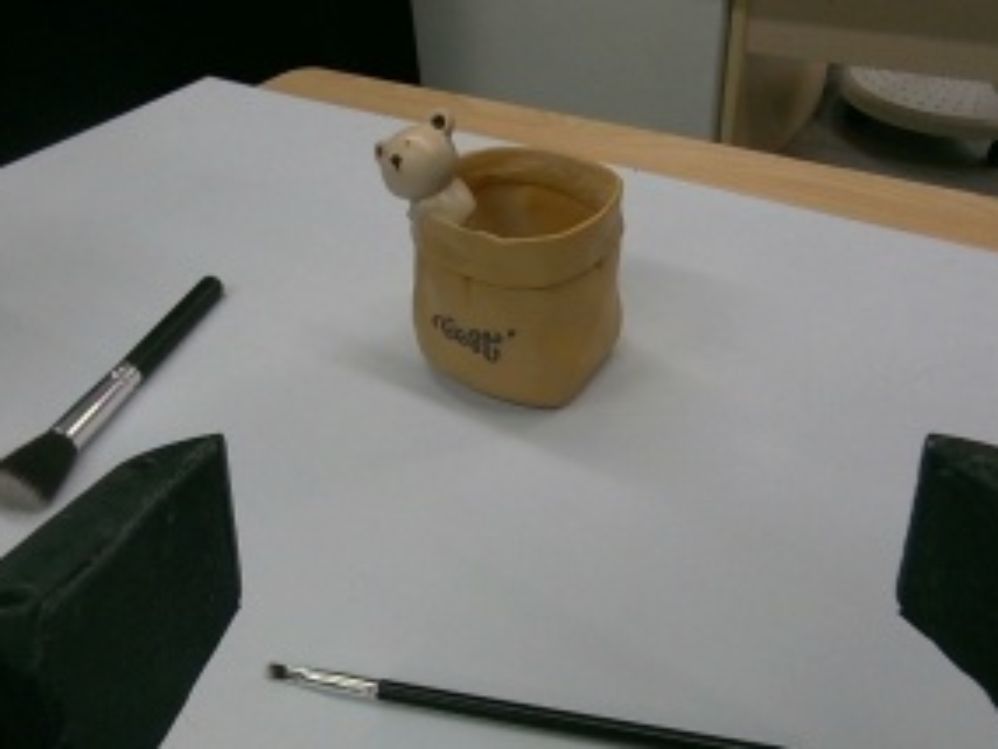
Sweeping across the picture rightward, which of the silver ferrule @ column 96, row 407 or the tan pouch @ column 520, row 316 gets touched first? -> the silver ferrule
Moving a pointer leftward across the image, is the tan pouch @ column 520, row 316 reached after the silver ferrule @ column 96, row 407? -> no
In standard image coordinates, where y grows downward, which of the tan pouch @ column 520, row 316 or the thin brush @ column 22, row 481 has the larger y value? -> the thin brush
